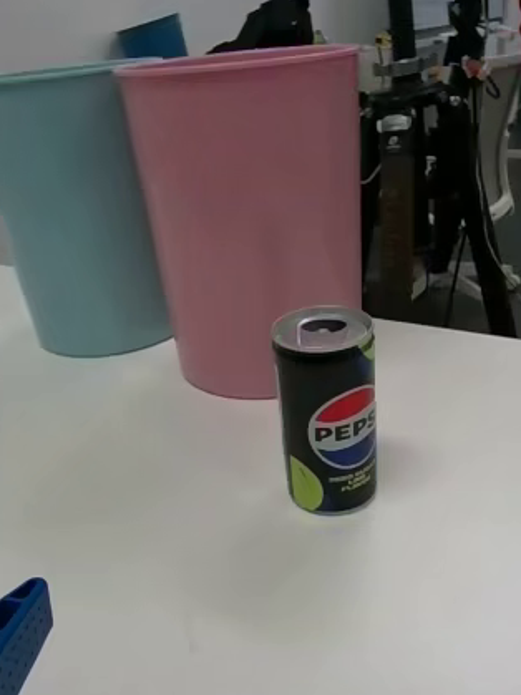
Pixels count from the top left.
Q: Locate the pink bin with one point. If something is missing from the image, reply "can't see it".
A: (249, 211)
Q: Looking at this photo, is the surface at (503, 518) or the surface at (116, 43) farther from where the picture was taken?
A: the surface at (116, 43)
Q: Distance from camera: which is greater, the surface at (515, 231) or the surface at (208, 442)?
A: the surface at (515, 231)
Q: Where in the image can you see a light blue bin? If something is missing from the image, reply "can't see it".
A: (63, 201)
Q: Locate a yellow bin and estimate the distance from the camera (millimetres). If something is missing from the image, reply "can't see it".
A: can't see it
